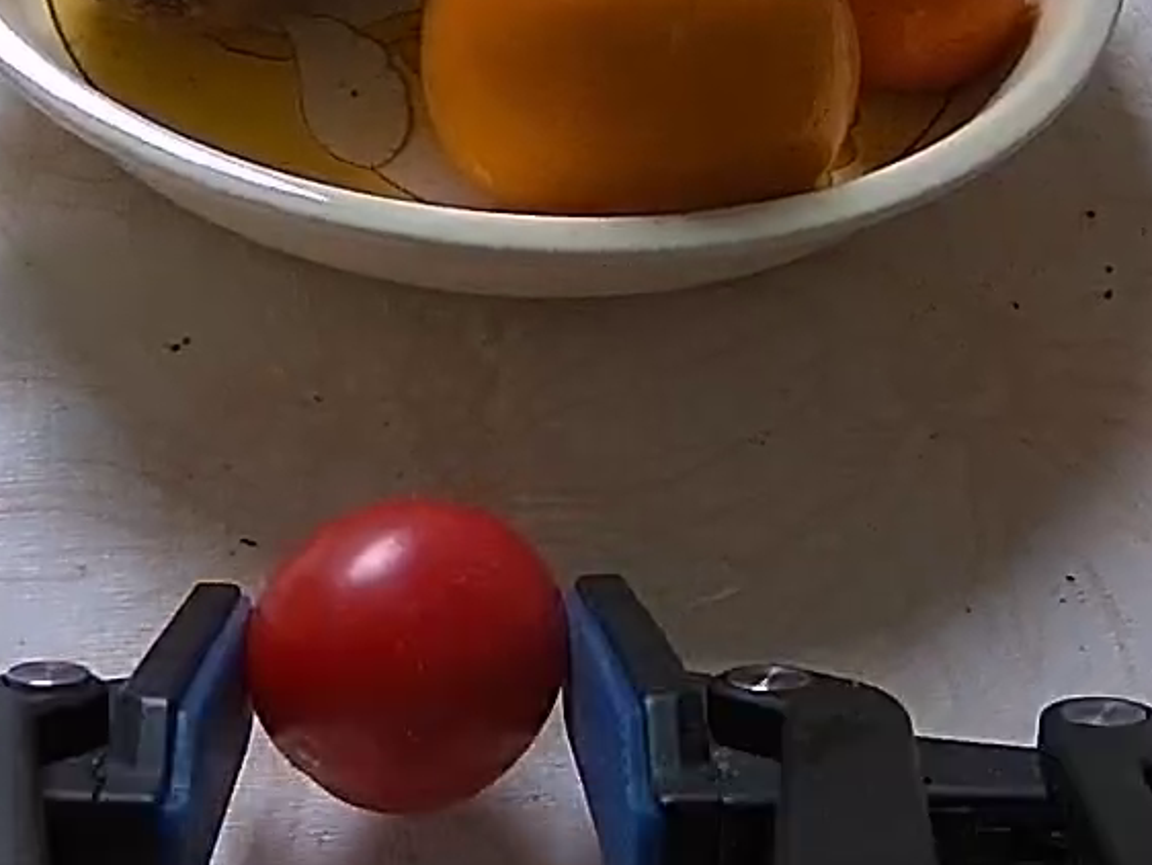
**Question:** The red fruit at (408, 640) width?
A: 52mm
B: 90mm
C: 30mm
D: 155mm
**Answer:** C

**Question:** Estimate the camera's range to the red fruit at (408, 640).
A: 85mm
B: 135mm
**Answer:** B

